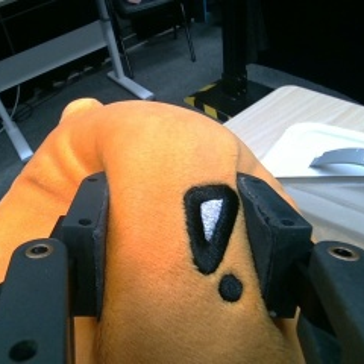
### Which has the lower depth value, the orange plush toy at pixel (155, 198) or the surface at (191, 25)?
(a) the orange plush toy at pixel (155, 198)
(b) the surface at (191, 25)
(a) the orange plush toy at pixel (155, 198)

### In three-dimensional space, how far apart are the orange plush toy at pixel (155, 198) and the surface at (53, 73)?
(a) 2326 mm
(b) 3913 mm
(a) 2326 mm

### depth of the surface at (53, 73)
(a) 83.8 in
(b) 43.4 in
(a) 83.8 in

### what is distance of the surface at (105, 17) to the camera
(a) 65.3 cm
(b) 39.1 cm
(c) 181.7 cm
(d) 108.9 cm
(c) 181.7 cm

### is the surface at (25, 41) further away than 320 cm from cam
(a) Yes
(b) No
(b) No

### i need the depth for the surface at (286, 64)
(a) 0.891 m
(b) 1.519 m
(b) 1.519 m

